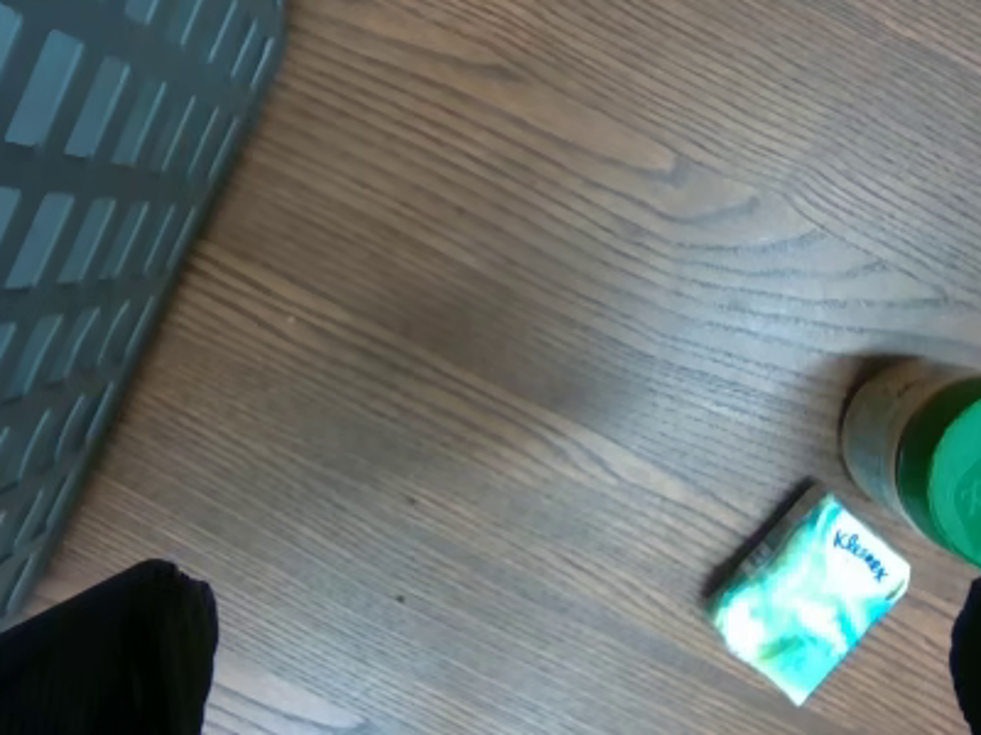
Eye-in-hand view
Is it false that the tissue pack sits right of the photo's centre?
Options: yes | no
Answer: no
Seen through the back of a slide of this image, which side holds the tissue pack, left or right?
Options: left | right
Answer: left
